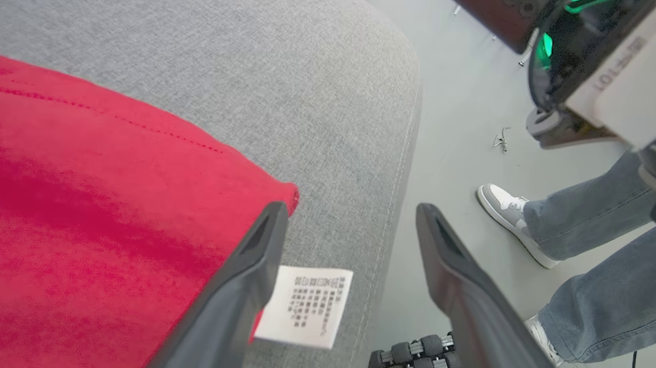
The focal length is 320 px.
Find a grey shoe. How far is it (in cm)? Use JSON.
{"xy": [505, 205], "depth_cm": 90.5}
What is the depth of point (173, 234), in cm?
11.4
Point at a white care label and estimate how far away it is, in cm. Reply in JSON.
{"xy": [301, 317], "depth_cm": 10.7}
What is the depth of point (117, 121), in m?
0.122
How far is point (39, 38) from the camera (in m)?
0.141
